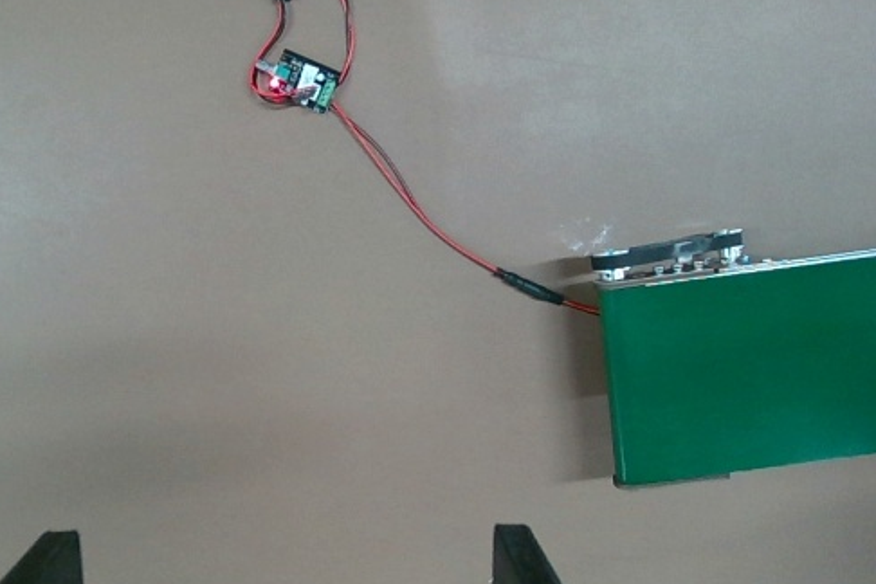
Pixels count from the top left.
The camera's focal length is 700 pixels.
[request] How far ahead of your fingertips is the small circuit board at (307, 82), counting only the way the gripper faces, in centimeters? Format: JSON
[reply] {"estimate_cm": 39.8}
